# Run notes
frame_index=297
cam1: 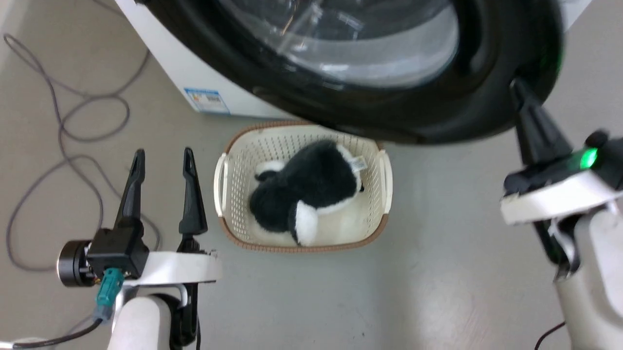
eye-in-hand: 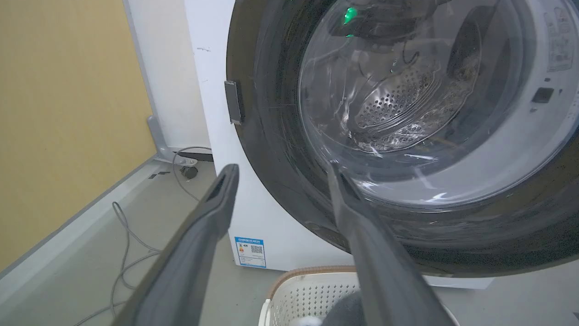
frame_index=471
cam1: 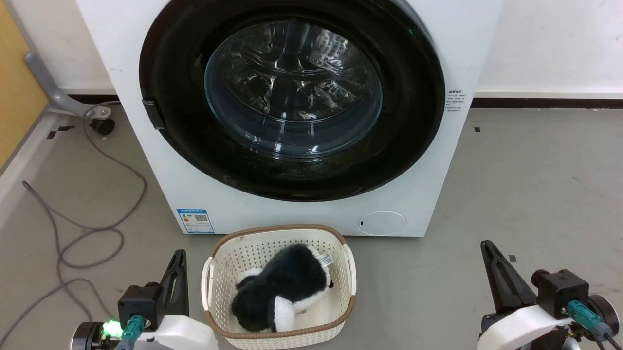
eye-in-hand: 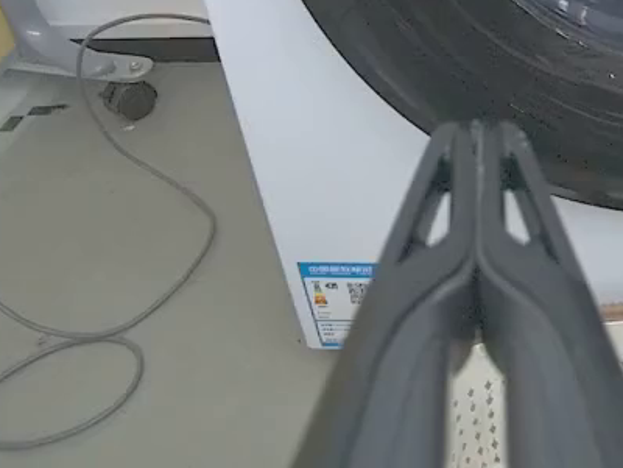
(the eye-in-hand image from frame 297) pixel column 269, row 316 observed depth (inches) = 15.0
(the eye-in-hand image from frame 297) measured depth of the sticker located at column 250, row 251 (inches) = 21.5
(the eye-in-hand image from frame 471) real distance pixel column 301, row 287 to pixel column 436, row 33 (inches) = 11.5
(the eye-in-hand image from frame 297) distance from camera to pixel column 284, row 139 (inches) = 13.8
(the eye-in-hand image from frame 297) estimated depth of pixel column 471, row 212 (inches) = 14.4
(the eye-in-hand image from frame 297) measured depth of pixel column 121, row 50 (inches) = 30.0
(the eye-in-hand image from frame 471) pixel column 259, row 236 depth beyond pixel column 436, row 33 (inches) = 18.5
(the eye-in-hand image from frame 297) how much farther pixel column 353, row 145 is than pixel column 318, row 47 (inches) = 3.7
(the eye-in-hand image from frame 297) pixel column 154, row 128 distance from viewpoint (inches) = 37.9
